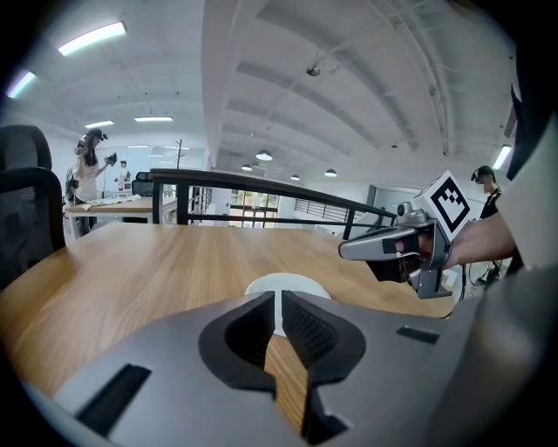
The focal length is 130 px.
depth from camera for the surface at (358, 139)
14.4 feet

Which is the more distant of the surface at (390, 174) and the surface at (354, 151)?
the surface at (354, 151)

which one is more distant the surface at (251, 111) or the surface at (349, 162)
the surface at (349, 162)

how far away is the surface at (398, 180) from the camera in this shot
14.4 feet

